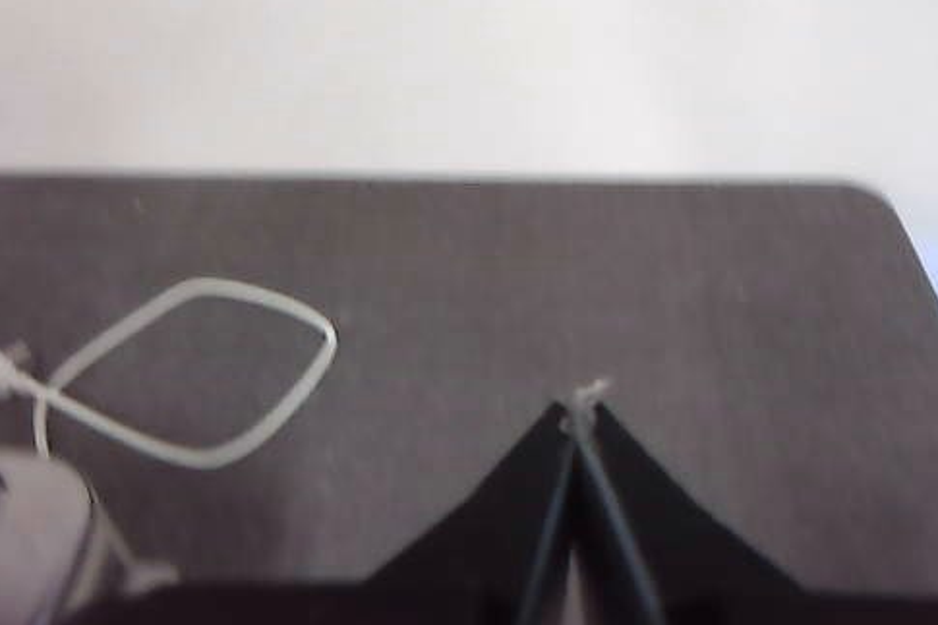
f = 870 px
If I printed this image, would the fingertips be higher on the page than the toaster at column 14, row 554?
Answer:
yes
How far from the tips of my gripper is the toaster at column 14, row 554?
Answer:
0.389 m
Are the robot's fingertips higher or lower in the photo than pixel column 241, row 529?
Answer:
higher
